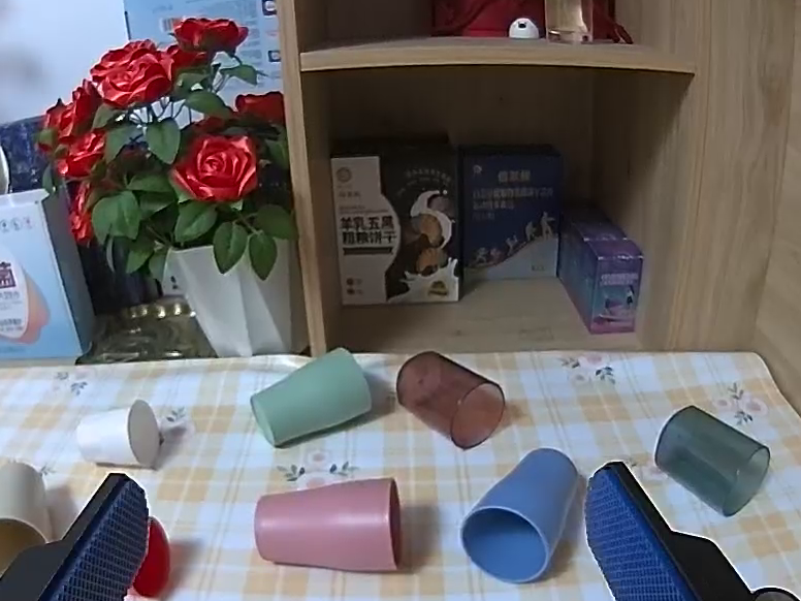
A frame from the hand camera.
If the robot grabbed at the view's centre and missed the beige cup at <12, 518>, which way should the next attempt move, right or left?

left

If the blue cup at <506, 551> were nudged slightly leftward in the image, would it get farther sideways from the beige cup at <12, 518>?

no

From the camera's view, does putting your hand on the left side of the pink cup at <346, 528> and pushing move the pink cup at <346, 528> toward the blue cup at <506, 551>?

yes

